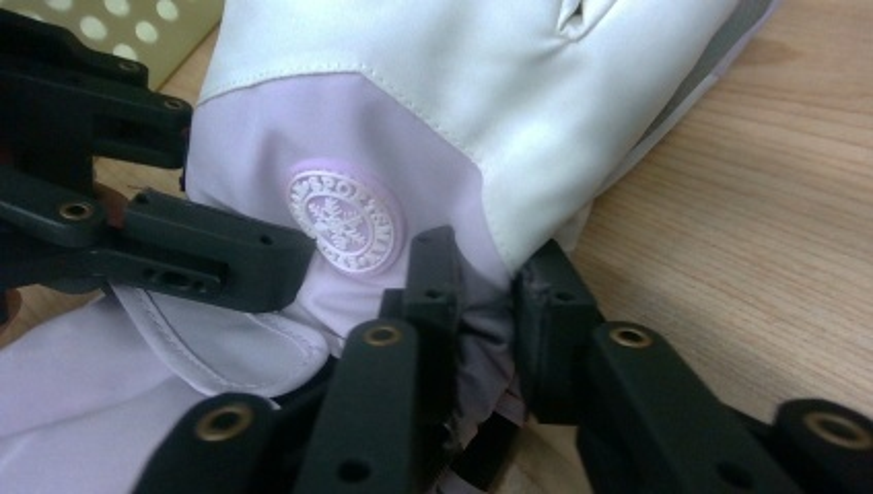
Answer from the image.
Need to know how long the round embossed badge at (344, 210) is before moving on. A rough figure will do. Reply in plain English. The actual length of the round embossed badge at (344, 210) is close to 3 cm.
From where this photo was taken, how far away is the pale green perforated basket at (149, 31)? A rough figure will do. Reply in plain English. Measured from the camera, the pale green perforated basket at (149, 31) is 21 cm away.
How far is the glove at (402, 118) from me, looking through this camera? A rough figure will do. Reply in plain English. The camera's distance to the glove at (402, 118) comes out to 10 cm.
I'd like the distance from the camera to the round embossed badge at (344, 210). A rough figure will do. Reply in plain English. Along the camera's viewing axis, the round embossed badge at (344, 210) is 9 cm out.
